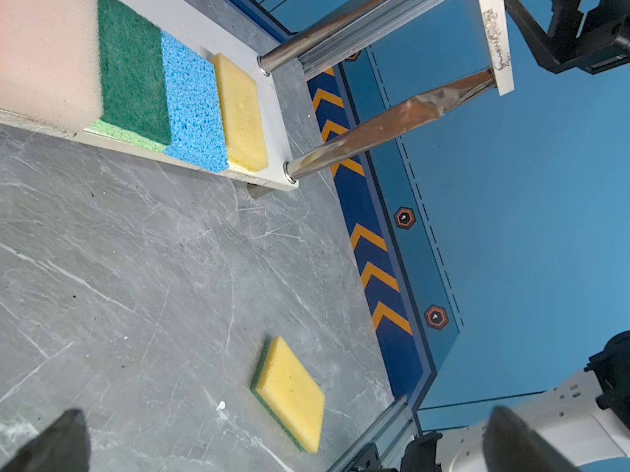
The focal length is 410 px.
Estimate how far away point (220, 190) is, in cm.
52.6
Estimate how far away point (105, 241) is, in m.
0.36
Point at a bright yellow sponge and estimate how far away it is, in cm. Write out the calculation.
Pixel: (289, 393)
Endpoints: (262, 357), (320, 435)
Size in the image = sqrt((320 - 262)**2 + (435 - 357)**2) = 97 px
Real size ~ 12.1 cm
Distance from the camera = focal length * real size / size in the image = 410 * 12.1 / 97 = 51.1 cm
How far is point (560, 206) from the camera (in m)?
0.74
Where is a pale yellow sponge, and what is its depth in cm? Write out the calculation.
Pixel: (237, 84)
Endpoints: (233, 63), (249, 170)
Size in the image = sqrt((249 - 233)**2 + (170 - 63)**2) = 108 px
Real size ~ 12.2 cm
Distance from the camera = focal length * real size / size in the image = 410 * 12.2 / 108 = 46.3 cm
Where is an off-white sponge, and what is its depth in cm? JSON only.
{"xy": [45, 61], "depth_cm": 26.0}
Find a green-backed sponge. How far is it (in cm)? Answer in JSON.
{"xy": [135, 120], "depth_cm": 31.9}
